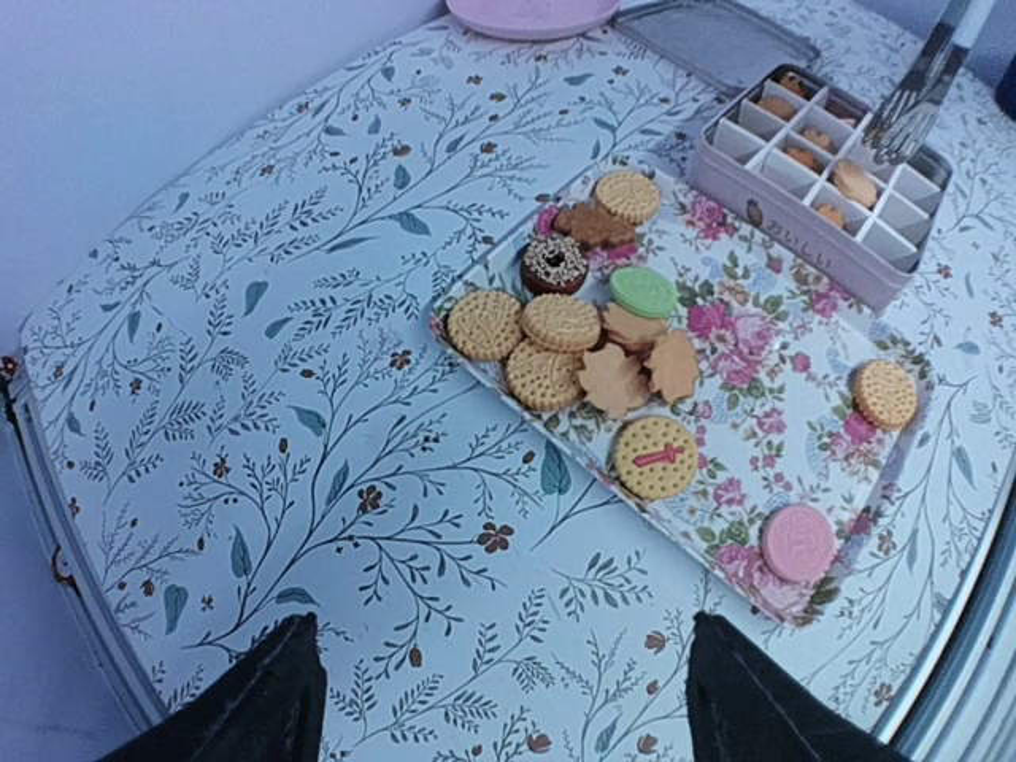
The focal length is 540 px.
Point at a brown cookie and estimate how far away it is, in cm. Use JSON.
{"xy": [588, 223], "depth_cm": 35.8}
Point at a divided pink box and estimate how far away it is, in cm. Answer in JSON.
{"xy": [742, 167], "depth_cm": 32.1}
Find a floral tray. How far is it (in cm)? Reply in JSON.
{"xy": [781, 340], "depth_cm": 32.1}
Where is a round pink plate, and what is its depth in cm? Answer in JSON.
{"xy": [513, 19], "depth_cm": 50.9}
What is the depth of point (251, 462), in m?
0.314
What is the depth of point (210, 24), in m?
0.372
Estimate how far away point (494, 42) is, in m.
0.498
